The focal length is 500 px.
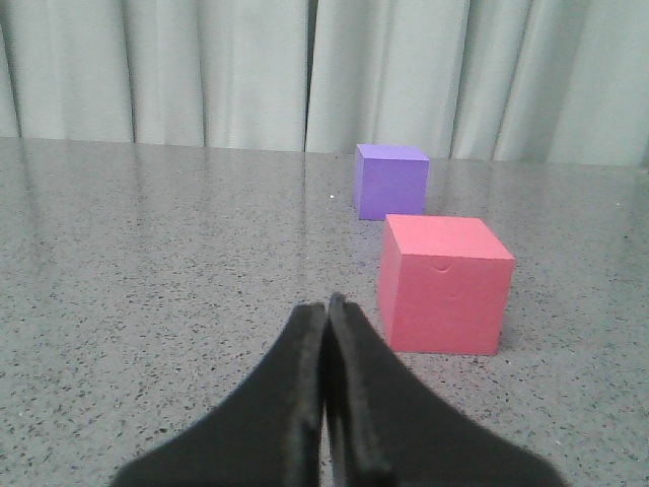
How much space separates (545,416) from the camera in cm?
23.5

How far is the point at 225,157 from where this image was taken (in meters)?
0.664

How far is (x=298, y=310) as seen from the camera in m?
0.113

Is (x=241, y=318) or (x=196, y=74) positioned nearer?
(x=241, y=318)

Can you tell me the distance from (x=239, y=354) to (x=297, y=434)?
20.8 centimetres

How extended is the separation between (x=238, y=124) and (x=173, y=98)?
0.304 ft

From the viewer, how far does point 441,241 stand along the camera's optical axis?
27.1 centimetres

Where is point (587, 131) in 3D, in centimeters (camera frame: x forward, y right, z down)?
(73.0, 38.2, -13.0)

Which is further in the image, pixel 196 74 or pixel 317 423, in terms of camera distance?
pixel 196 74

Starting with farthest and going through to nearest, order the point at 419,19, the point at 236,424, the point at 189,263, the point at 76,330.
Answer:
1. the point at 419,19
2. the point at 189,263
3. the point at 76,330
4. the point at 236,424

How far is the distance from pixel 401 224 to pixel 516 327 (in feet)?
0.318

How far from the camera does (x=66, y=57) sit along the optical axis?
2.166ft

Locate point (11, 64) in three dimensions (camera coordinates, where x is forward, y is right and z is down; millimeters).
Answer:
(668, -419, -209)

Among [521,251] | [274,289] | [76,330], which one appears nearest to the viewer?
[76,330]

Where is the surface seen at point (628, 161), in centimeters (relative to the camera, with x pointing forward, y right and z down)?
(75.0, 45.3, -8.8)

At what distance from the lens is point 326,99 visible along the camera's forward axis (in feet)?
2.272

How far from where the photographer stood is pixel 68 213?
446 millimetres

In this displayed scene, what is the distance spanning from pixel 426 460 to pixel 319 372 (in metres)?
0.036

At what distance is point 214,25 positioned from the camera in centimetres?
66.0

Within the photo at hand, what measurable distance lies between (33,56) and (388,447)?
0.761m

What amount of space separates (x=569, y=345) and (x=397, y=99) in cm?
47.4

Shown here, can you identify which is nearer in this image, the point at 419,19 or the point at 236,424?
the point at 236,424

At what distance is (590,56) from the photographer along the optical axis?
0.688 m
